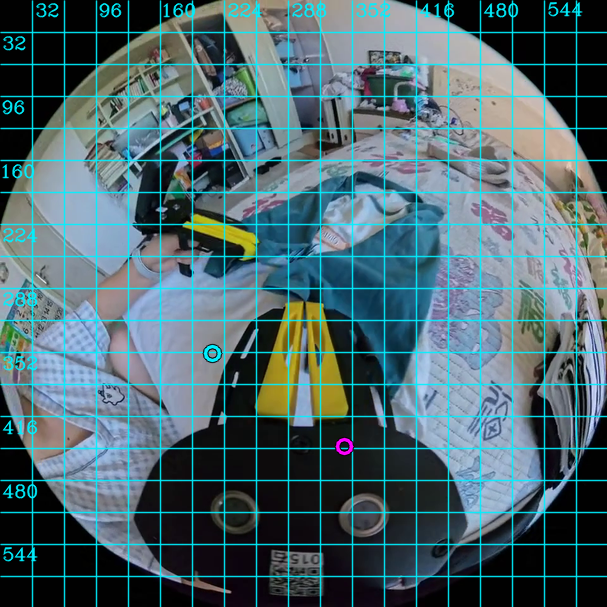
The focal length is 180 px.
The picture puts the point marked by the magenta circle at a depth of 4 cm.
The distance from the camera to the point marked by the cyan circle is 22 cm.
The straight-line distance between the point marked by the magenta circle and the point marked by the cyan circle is 22 cm.
